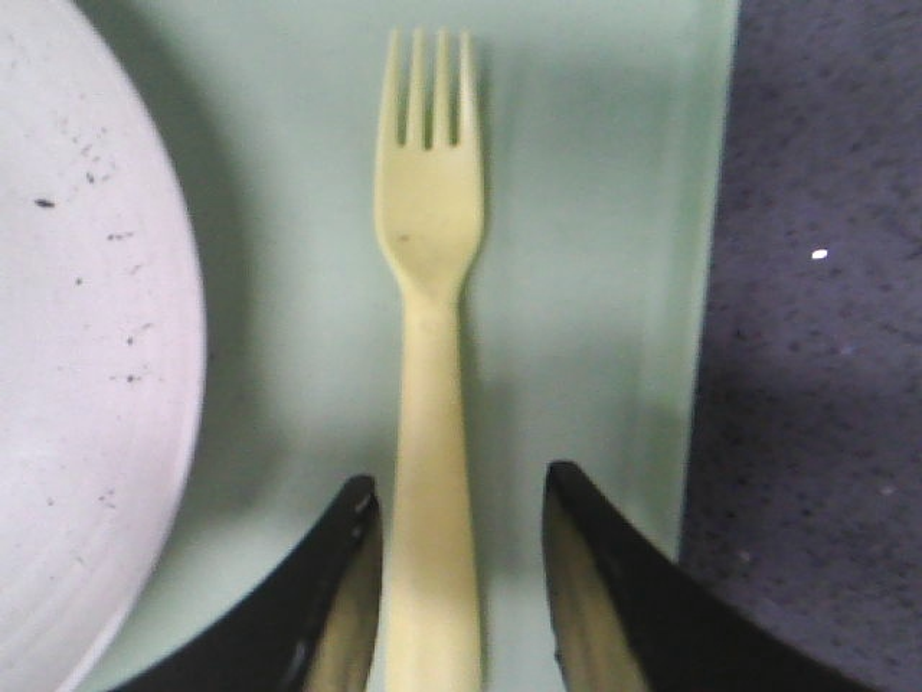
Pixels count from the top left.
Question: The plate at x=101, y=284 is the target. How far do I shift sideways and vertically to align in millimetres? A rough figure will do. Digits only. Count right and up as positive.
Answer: (-82, 25)

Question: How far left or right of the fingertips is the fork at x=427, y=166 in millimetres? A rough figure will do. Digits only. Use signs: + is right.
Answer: -10

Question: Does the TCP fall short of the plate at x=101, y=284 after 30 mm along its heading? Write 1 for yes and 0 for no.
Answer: 1

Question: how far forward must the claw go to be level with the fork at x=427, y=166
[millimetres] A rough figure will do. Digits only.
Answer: 68

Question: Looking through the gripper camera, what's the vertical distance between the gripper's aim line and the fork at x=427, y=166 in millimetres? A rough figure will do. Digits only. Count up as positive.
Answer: 49

